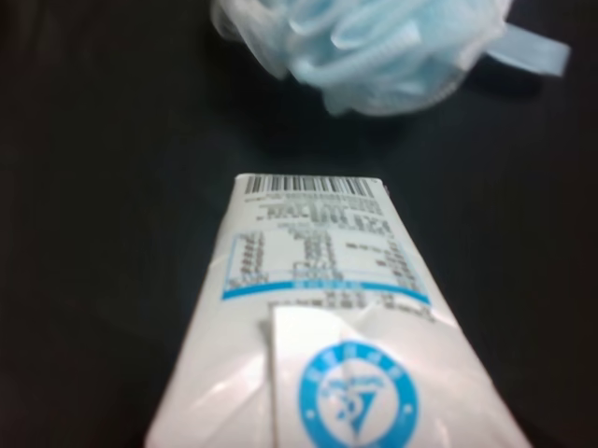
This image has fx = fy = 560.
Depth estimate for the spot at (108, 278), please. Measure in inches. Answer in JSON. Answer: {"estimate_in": 12.3}
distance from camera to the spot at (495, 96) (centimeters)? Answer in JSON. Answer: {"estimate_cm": 35.1}
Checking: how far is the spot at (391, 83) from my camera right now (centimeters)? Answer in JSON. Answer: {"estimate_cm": 28.5}
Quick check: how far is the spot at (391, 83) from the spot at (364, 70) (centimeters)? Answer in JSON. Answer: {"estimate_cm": 2.0}
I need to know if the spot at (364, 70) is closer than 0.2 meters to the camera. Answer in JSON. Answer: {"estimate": false}
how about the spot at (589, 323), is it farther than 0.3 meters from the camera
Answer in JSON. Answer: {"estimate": true}
